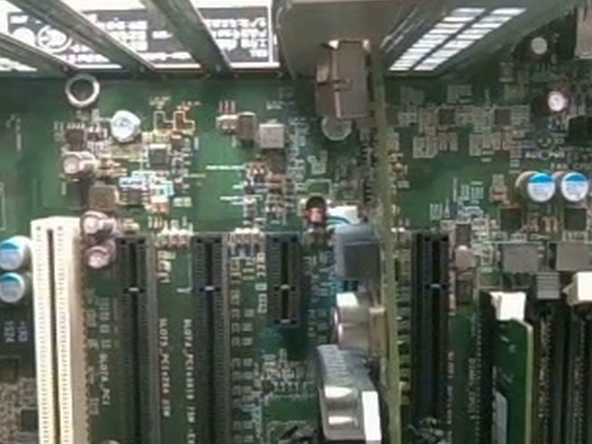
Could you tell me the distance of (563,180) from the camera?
207mm

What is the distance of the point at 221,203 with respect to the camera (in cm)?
21.6

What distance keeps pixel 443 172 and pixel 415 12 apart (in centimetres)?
9.3

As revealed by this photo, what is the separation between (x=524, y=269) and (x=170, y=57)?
0.116 meters

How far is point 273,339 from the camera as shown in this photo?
219 mm

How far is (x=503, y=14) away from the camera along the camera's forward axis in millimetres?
124

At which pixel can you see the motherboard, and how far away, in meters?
[193, 170], 0.216 meters

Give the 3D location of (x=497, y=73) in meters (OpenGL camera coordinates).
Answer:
(0.057, 0.042, -0.213)

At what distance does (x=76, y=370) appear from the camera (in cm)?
21.1

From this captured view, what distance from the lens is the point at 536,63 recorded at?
212 millimetres

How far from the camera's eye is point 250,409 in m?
0.220

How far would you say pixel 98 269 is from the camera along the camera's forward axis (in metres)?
0.214

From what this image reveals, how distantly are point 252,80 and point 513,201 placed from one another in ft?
0.266

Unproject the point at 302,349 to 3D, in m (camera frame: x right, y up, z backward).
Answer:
(0.002, -0.036, -0.219)

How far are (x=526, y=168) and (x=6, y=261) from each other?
14.6 cm
